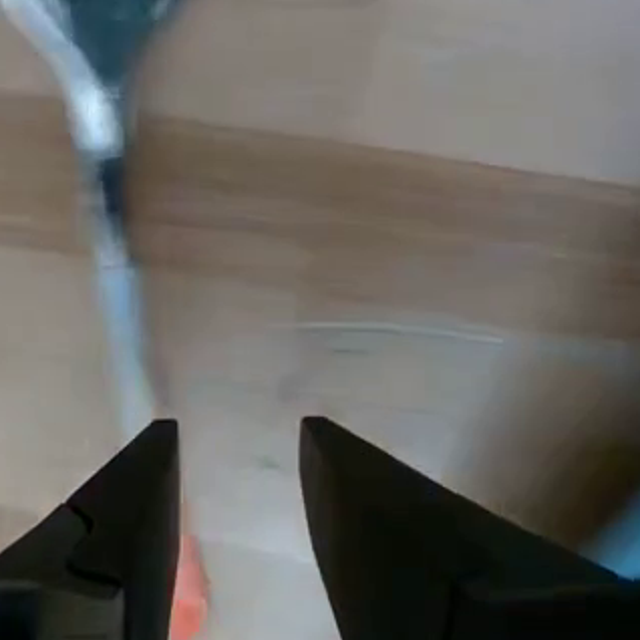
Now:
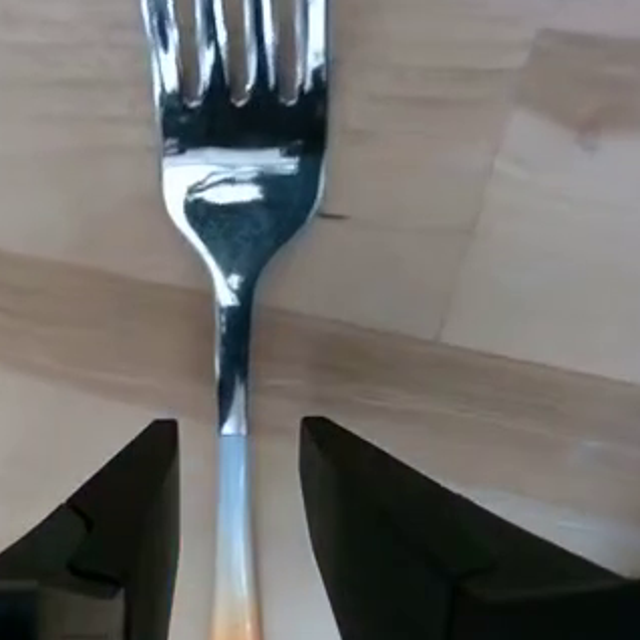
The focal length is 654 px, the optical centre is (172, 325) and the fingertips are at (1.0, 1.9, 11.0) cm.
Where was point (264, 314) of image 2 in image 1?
[138, 126]
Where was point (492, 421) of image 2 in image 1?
[396, 230]
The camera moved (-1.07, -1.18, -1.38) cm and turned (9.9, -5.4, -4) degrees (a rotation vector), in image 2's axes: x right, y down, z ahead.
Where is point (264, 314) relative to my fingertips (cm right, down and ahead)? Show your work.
In image 1: (138, 126)
Lens distortion: small
Without the rotation = (138, 126) rotated by (-9.9, 5.4, 4) degrees = (210, 245)
Parallax in y = 245 - 314 = -69 px
Pixels from centre = 245 - 325 = -80 px
Depth = (focal length · move down - pixels from centre · move ahead) / parallax = (654 · (-1.18) - (-80) · (-1.38)) / (-69) = (-771.72 - 110.4) / (-69) = -882.12 / (-69) = 12.8 cm
Right of the camera = (x - centre x) · depth / focal length = (264 - 172) · 12.8 / 654 = 1.8 cm
Down from the camera = (y - centre y) · depth / focal length = (314 - 325) · 12.8 / 654 = -0.2 cm
From the fingertips = (right, down, depth) - fingertips = (1.8, -0.2, 12.8) - (1.0, 1.9, 11.0) = (0.8, -2.1, 1.8) cm
If I closed now, would that point be between the fingertips? no
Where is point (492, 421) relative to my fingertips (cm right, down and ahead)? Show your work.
In image 1: (396, 230)
Lens distortion: small
Without the rotation = (396, 230) rotated by (-9.9, 5.4, 4) degrees = (468, 361)
Parallax in y = 361 - 421 = -60 px
Pixels from centre = 361 - 325 = 36 px
Depth = (focal length · move down - pixels from centre · move ahead) / parallax = (654 · (-1.18) - 36 · (-1.38)) / (-60) = (-771.72 - (-49.68)) / (-60) = -722.04 / (-60) = 12.0 cm
Right of the camera = (x - centre x) · depth / focal length = (492 - 172) · 12.0 / 654 = 5.9 cm
Down from the camera = (y - centre y) · depth / focal length = (421 - 325) · 12.0 / 654 = 1.8 cm
From the fingertips = (right, down, depth) - fingertips = (5.9, 1.8, 12.0) - (1.0, 1.9, 11.0) = (4.9, -0.1, 1.0) cm
If I closed now, would that point be between the fingertips? maybe
